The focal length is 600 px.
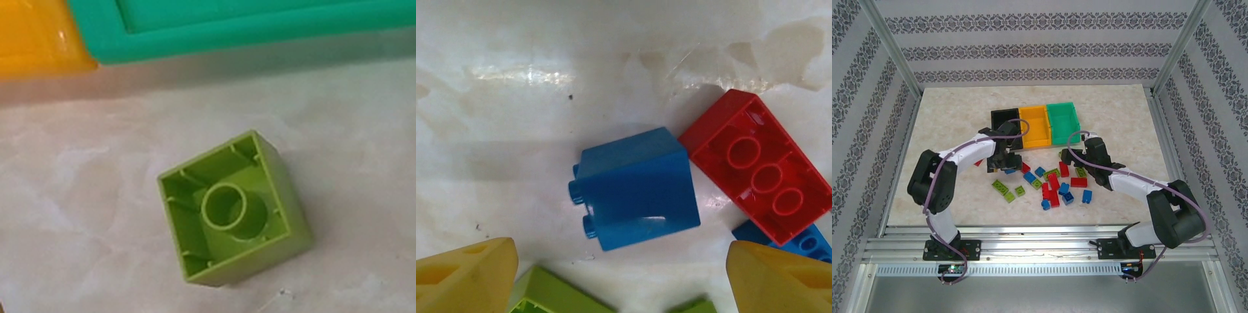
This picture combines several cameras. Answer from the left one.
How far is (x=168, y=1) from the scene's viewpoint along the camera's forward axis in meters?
0.169

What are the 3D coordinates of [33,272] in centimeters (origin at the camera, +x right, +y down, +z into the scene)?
(-5.6, 3.8, 21.4)

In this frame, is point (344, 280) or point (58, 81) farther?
point (58, 81)

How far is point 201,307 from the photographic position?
7.25 inches

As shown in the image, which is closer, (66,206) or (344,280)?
(344,280)

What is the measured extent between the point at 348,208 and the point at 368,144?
20 mm

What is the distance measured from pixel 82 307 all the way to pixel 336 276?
8.2 centimetres

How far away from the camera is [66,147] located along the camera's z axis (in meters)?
0.223

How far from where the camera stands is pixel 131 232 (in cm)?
20.2

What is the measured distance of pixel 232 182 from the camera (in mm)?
183

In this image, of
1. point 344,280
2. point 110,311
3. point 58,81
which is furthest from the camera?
point 58,81

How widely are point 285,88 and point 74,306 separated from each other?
0.097m

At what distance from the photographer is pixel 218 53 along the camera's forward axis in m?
0.207

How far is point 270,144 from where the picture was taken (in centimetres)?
18.9

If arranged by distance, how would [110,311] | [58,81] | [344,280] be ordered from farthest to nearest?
[58,81] > [110,311] > [344,280]

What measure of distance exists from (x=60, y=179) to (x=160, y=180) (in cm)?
6.0

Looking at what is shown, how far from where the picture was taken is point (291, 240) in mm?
158

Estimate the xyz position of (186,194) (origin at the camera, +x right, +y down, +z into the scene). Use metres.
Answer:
(-0.006, 0.011, 0.181)

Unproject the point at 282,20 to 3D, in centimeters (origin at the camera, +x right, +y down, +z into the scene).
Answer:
(2.0, -3.7, 16.1)

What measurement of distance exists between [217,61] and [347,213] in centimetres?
7.0

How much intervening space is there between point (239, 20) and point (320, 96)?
0.039 metres

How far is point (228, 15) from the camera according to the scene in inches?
6.53
